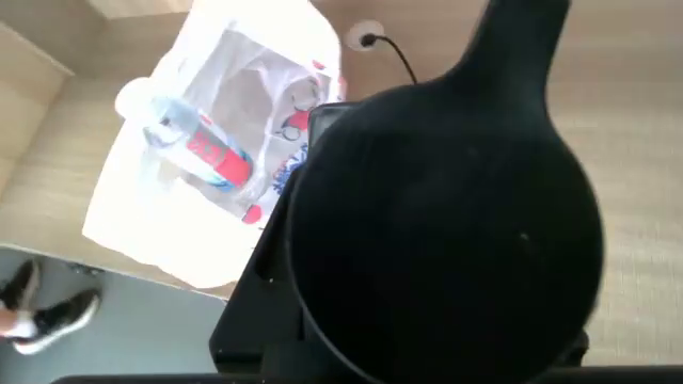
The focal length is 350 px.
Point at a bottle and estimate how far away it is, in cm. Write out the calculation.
Position in the image: (184, 134)
Opposite edges: (122, 89), (245, 182)
Size in the image = √((245 − 122)² + (182 − 89)²) = 154 px
Physical size ≈ 15.4 cm
Distance = focal length × physical size ÷ size in the image = 350 × 15.4 ÷ 154 = 35.0 cm
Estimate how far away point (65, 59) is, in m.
0.66
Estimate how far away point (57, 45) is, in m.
0.65
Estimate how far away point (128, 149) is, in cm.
39.6
